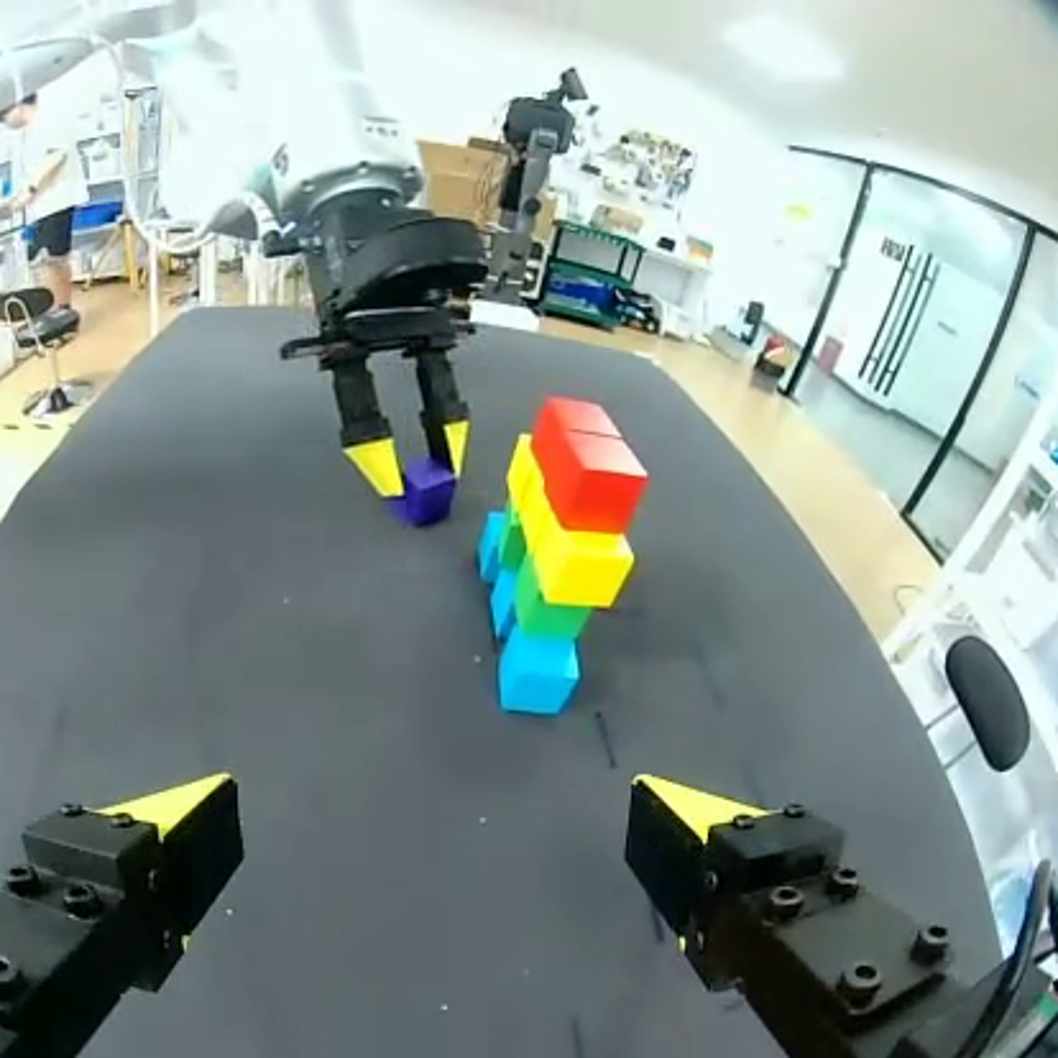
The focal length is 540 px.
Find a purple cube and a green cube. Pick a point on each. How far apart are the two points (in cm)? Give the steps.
Purple cube: at (428, 484), depth ≈ 32.6 cm
Green cube: at (548, 619), depth ≈ 23.4 cm
Difference in the image plane ≈ 9.7 cm
Depth difference = 32.6 - 23.4 = 9.2 cm
Straight-line distance = sqrt(difference in the image plane^2 + depth difference^2) = sqrt(9.7^2 + 9.2^2) = 13.4 cm
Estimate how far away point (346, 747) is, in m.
0.227
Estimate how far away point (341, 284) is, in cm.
25.0
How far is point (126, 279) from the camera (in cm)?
324.0
